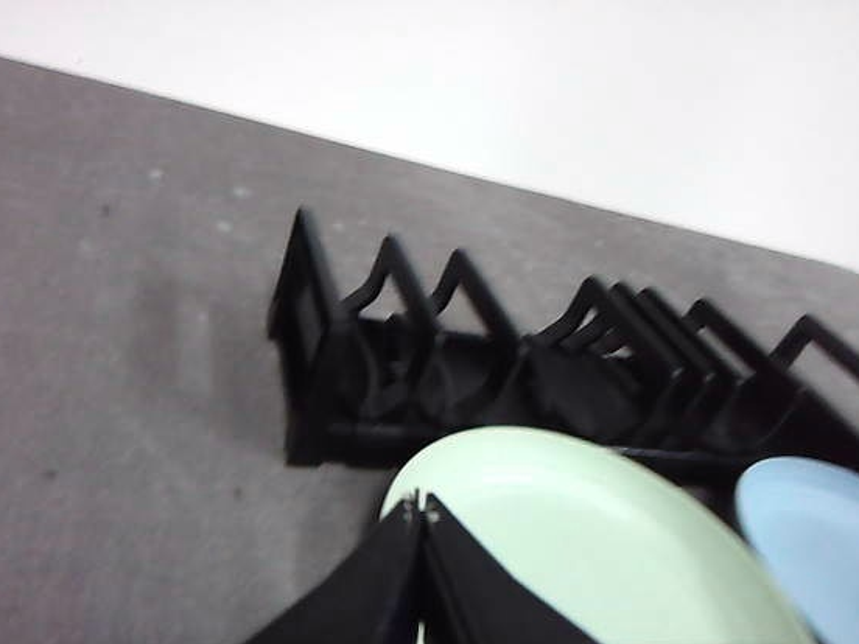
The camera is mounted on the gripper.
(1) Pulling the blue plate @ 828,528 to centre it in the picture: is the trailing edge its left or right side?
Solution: right
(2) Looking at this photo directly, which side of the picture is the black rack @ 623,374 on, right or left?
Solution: right
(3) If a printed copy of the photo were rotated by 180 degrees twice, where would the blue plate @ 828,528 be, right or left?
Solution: right
